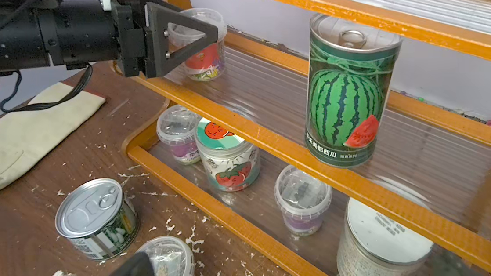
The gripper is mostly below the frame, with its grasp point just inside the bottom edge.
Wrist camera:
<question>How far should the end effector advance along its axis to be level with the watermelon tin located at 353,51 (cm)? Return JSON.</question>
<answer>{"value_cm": 14.1}</answer>
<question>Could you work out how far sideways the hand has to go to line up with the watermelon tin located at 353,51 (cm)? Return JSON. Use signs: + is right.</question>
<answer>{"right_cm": 4.4}</answer>
